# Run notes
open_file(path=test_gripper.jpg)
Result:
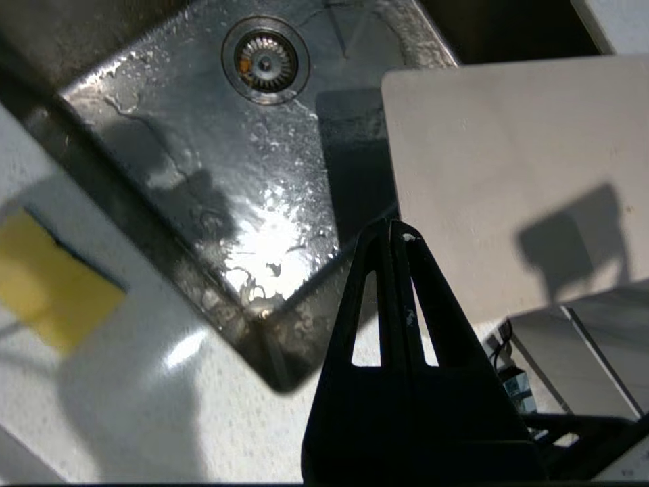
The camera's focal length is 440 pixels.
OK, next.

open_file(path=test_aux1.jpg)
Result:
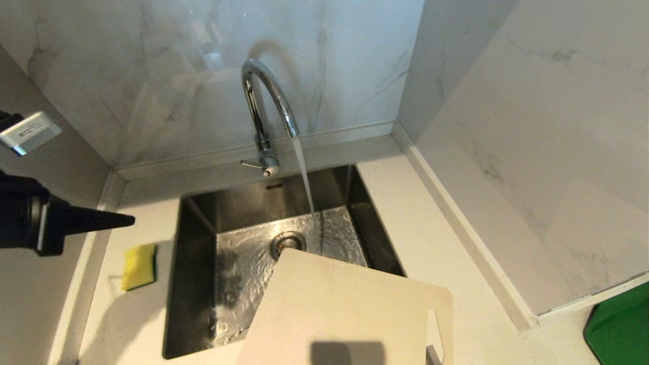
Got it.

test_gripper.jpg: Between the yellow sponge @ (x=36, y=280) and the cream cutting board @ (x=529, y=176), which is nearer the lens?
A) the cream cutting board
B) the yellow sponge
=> B
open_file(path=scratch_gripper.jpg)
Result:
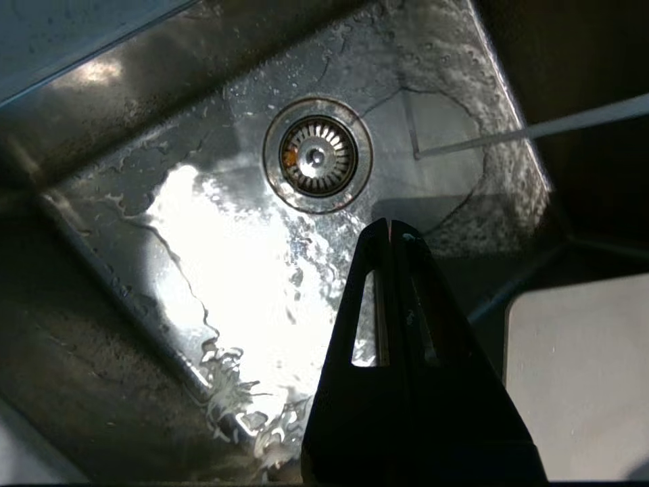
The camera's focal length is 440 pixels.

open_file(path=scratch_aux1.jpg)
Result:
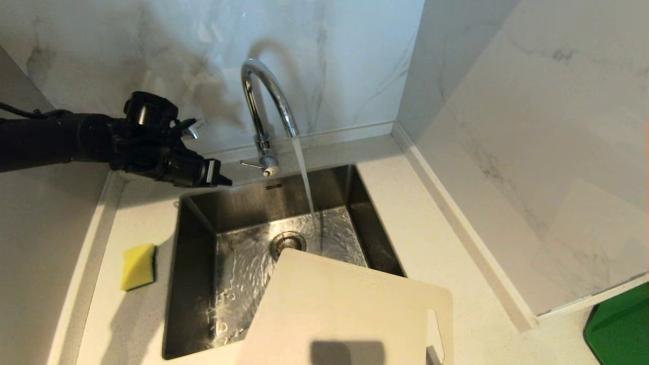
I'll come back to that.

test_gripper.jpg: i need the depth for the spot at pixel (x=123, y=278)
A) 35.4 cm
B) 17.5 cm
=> A
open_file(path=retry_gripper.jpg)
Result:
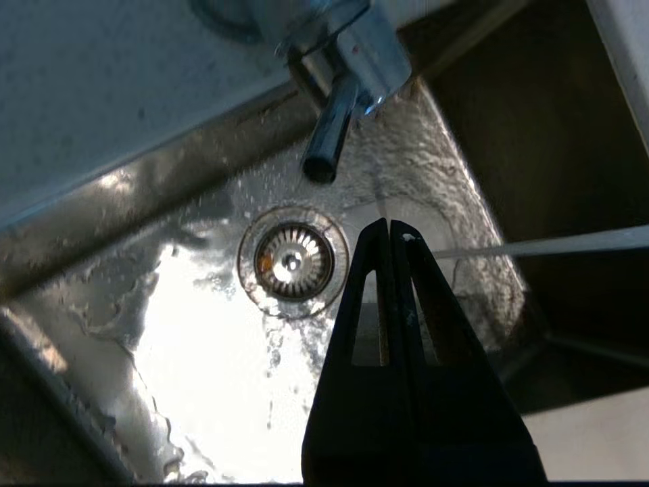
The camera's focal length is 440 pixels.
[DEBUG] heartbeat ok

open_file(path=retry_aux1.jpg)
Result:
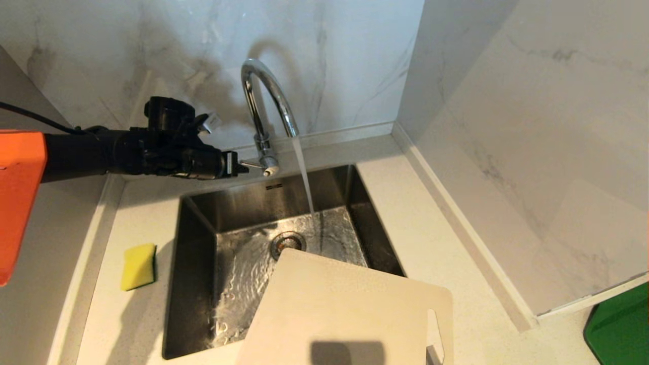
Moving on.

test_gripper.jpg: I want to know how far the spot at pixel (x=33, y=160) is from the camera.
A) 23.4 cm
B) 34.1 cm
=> B
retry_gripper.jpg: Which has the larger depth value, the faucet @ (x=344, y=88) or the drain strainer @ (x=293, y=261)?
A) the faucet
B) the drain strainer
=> B
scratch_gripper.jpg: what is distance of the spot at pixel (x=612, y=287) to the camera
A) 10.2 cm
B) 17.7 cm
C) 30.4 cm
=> C
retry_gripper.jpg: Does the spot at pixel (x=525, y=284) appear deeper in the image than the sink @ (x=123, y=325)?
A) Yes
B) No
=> A
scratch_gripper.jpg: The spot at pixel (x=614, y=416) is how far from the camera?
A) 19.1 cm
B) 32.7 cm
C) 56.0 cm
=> B
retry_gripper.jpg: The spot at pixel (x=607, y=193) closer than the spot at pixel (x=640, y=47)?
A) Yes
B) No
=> B
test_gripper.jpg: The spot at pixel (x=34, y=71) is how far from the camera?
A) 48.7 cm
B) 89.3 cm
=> A
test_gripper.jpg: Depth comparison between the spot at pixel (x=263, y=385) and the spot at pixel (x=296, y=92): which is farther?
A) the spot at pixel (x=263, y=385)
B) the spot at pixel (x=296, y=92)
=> B
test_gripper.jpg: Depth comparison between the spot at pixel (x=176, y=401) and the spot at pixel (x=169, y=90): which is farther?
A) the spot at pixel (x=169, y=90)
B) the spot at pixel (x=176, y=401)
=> A
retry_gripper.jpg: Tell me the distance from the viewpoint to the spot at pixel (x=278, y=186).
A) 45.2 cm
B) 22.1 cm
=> A
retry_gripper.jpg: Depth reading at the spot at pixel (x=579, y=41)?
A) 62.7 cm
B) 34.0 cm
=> B
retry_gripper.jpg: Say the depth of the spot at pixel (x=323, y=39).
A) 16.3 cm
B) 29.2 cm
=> A
